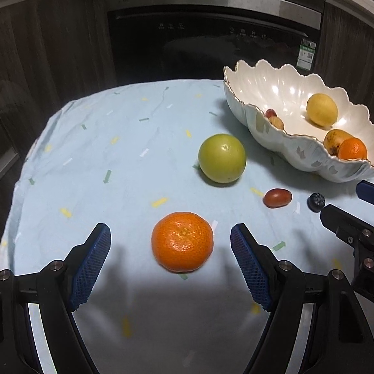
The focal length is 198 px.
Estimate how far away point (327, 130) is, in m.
0.255
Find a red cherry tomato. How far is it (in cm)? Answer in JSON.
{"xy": [277, 197], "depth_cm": 17.2}
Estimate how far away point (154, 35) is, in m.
0.456
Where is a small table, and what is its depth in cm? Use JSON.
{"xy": [96, 148], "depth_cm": 23.7}
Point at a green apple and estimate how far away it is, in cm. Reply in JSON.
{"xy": [221, 158], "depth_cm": 17.4}
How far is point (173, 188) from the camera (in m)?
0.196
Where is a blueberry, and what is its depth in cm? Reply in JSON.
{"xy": [316, 202], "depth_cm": 16.5}
